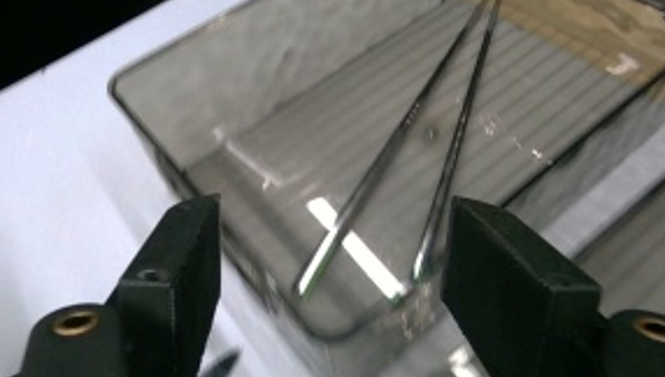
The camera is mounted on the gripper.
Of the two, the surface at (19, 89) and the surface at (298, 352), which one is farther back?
surface at (19, 89)
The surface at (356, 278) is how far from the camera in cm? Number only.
23.6
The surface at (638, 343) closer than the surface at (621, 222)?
Yep.
